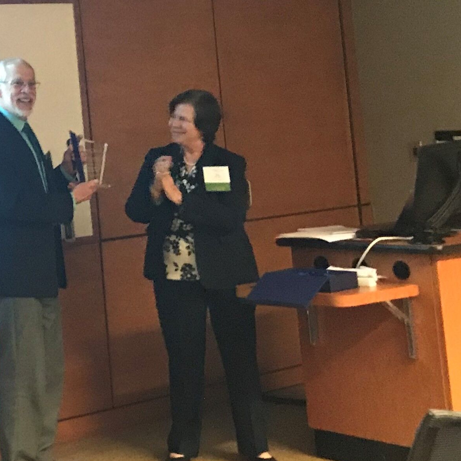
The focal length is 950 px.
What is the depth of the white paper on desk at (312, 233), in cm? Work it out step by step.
Endpoints: (276, 238), (357, 231)
Real size ~ 32.0 cm
Apparent size = sqrt((357 - 276)**2 + (238 - 231)**2) = 81 px
Distance = focal length * real size / apparent size = 950 * 32.0 / 81 = 375.3 cm
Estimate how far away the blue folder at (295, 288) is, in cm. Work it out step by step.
Endpoints: (252, 287), (357, 287)
Real size ~ 36.7 cm
Apparent size = 357 - 252 = 105 px
Distance = focal length * real size / apparent size = 950 * 36.7 / 105 = 332.0 cm
